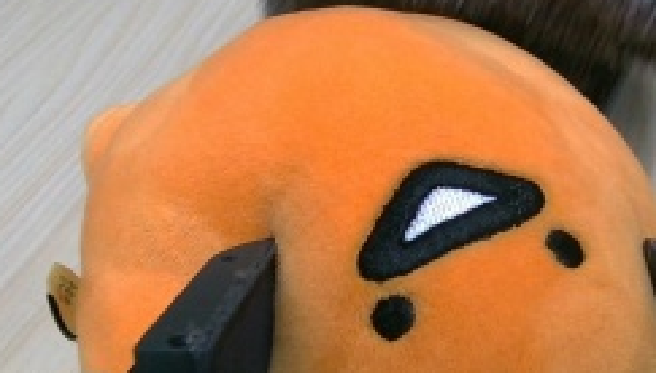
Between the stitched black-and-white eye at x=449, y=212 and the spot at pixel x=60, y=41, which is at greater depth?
The spot at pixel x=60, y=41.
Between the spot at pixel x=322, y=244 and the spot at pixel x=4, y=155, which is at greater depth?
The spot at pixel x=4, y=155.
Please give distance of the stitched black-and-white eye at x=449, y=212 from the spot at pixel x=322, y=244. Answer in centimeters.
1.9 centimetres.
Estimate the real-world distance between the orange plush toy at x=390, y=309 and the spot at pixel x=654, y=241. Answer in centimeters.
4.6 centimetres.
